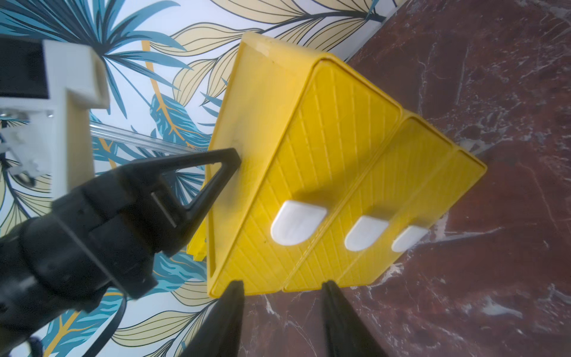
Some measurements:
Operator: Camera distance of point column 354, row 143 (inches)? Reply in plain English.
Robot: Along the camera's viewing axis, point column 354, row 143 is 5.0 inches out.
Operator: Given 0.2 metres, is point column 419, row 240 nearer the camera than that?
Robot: no
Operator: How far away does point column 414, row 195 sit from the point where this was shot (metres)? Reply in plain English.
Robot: Point column 414, row 195 has a depth from the camera of 0.181 metres.
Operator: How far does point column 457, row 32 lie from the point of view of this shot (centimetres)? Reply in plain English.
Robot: The camera is separated from point column 457, row 32 by 24.9 centimetres.
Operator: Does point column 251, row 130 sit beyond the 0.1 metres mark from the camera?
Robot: yes
